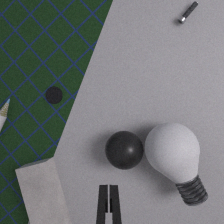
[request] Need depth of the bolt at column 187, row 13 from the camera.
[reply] 22.8cm
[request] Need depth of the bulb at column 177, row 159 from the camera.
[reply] 18.9cm
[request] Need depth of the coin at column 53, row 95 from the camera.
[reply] 25.5cm
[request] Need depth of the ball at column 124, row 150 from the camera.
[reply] 20.6cm
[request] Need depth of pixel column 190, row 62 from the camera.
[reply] 23.7cm
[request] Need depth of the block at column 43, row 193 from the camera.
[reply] 23.9cm
